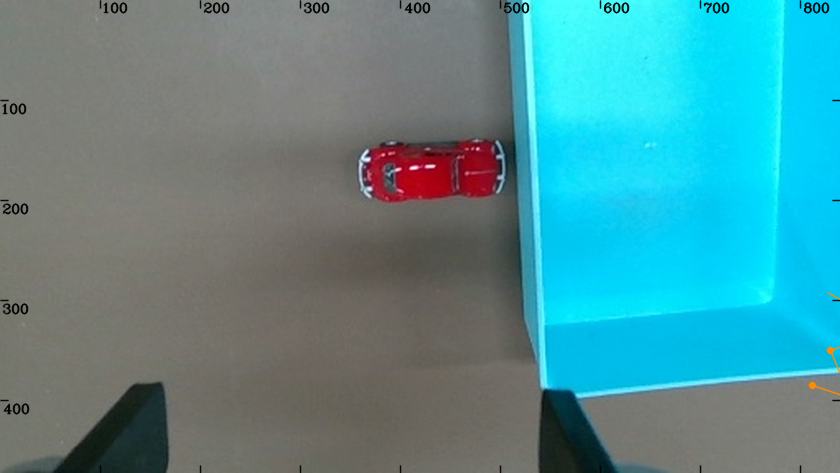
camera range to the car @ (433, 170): 19.2 inches
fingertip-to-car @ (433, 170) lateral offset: right: 1.5 inches
